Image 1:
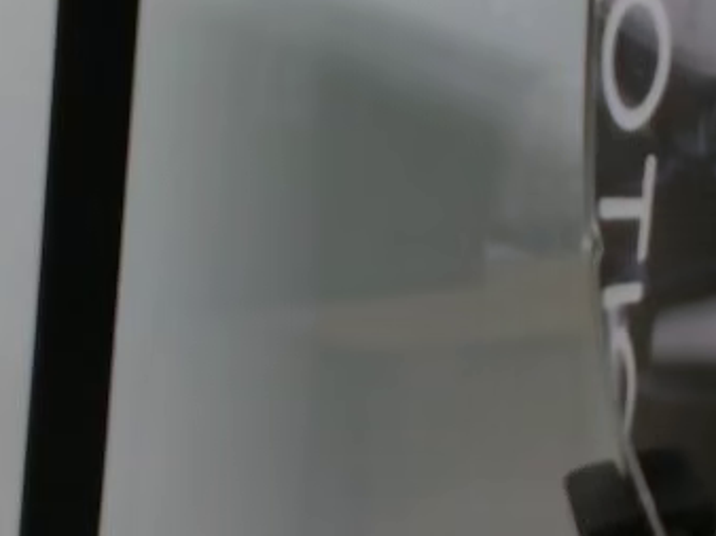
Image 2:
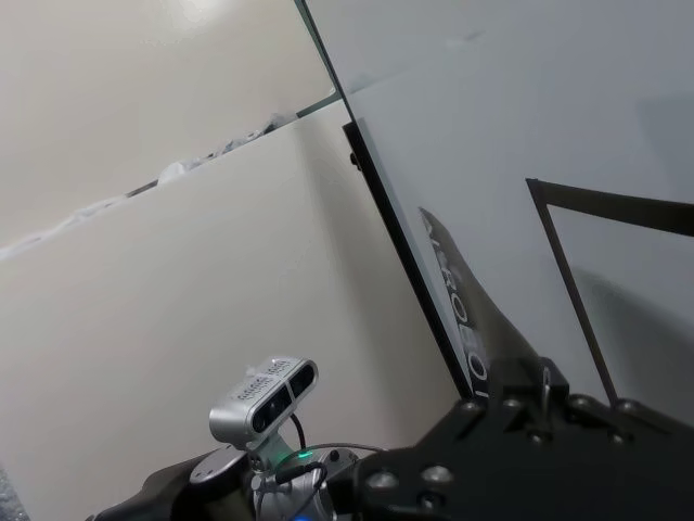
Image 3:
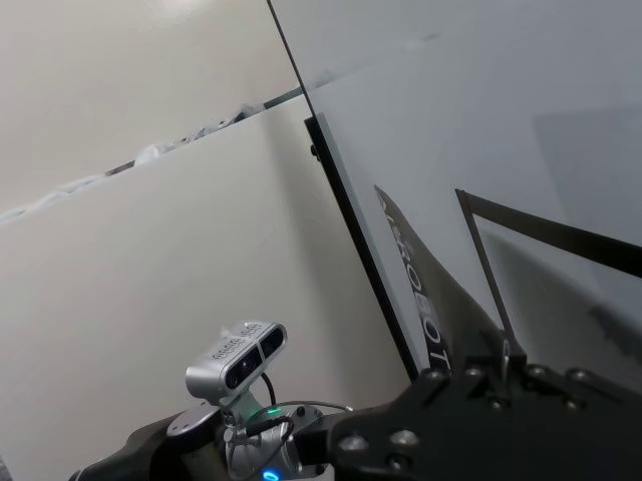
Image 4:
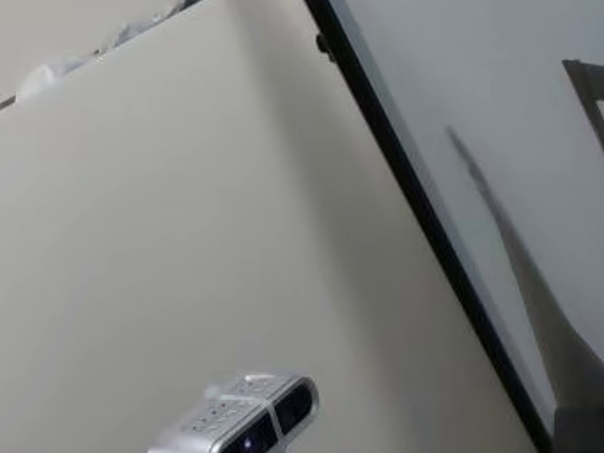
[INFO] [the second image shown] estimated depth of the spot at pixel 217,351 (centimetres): 109.7
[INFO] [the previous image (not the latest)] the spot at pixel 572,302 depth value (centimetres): 33.1
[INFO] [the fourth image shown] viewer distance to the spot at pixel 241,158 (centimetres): 110.8
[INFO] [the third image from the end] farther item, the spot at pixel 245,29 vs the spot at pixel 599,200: spot at pixel 245,29
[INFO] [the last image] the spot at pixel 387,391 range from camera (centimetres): 113.3
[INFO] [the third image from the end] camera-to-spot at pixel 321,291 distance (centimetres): 110.7
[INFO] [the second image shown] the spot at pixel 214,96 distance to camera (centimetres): 118.9
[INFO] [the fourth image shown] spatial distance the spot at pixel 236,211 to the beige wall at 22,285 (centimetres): 23.2
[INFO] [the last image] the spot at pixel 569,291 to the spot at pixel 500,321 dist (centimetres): 31.7
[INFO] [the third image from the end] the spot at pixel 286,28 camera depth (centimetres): 118.5
